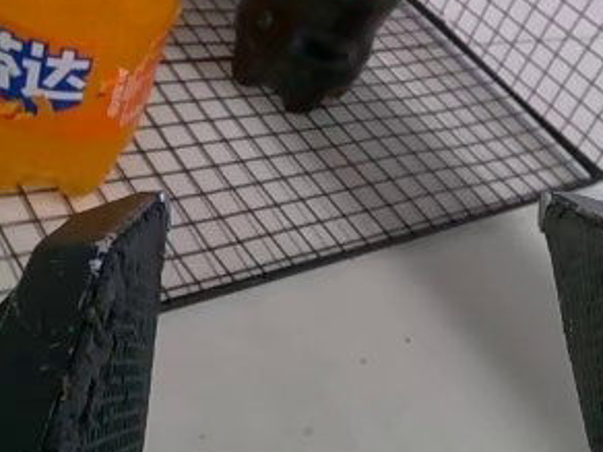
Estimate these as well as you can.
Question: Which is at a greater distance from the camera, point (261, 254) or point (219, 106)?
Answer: point (219, 106)

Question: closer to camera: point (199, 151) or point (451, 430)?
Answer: point (451, 430)

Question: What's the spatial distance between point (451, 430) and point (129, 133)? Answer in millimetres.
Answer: 134

